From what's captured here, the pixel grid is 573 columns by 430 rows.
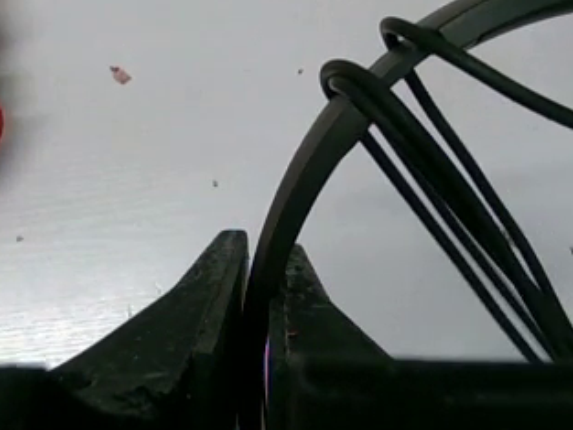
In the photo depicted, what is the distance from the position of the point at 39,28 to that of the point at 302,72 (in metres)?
0.171

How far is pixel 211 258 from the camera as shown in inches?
4.89

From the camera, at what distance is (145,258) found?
1.441 ft

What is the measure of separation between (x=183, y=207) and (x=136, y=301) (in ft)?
0.207

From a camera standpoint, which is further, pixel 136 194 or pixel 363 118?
pixel 136 194

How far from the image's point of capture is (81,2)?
0.458 metres

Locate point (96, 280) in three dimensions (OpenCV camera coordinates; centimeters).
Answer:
(-11.4, 3.9, 43.4)

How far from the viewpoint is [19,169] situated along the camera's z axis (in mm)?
438

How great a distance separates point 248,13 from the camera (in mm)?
469

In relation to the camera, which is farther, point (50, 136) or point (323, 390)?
point (50, 136)

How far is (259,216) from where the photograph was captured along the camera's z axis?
1.477ft

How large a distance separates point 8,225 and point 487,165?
30.5 cm

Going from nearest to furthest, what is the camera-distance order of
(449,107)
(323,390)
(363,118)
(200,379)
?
1. (323,390)
2. (200,379)
3. (363,118)
4. (449,107)

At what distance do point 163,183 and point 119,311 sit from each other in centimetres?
8.2

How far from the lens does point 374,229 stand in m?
0.458

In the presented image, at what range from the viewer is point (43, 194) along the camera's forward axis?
438 millimetres

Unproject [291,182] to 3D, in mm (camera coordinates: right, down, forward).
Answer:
(1, -5, 112)

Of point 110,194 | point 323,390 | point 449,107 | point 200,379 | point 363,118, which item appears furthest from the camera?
point 449,107

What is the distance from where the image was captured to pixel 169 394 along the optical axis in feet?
0.209

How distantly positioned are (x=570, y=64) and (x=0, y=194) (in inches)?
15.11

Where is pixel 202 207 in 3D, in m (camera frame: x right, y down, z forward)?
(-0.052, -0.005, 0.448)

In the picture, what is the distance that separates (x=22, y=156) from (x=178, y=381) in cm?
40.1

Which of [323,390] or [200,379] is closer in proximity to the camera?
[323,390]
